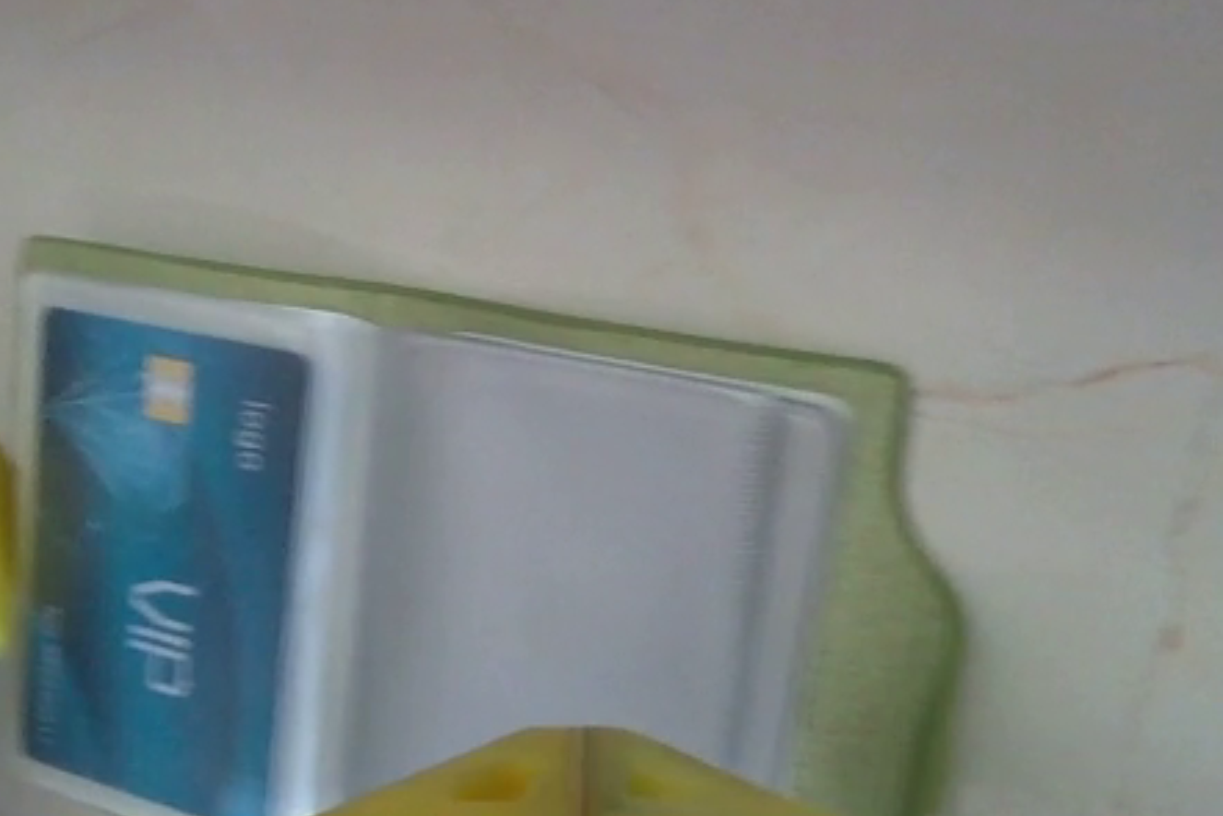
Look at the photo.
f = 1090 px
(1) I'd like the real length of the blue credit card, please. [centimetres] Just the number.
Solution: 8.5
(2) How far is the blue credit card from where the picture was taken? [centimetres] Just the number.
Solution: 18.7
